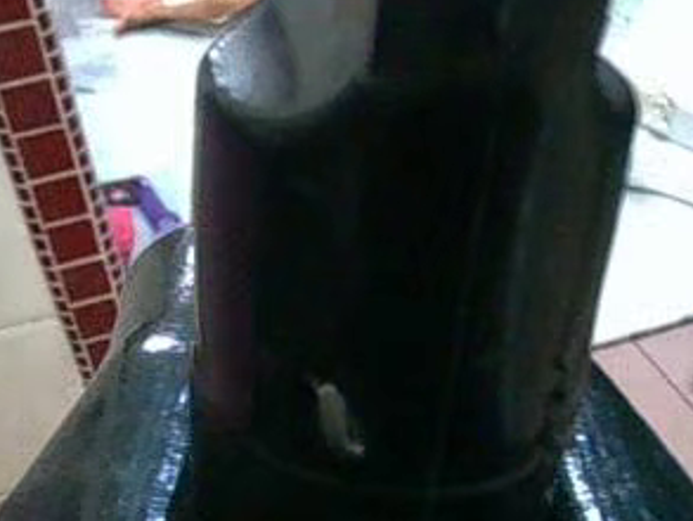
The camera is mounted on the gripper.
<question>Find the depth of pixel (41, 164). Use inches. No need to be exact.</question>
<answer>34 in.</answer>
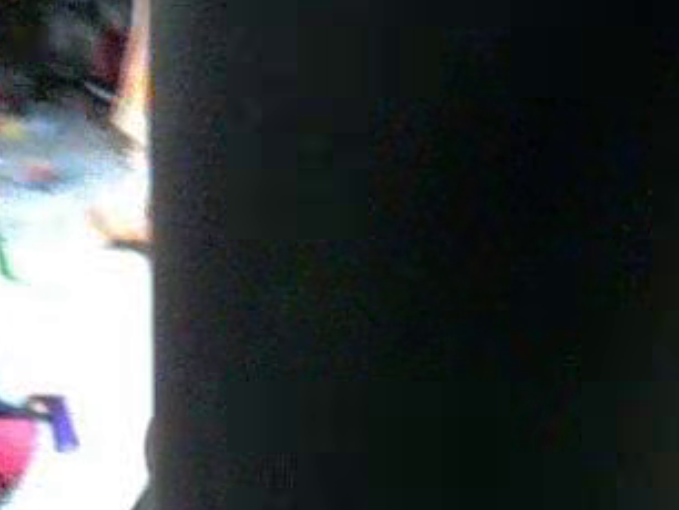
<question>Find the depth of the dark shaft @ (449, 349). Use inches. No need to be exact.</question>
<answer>2 in.</answer>
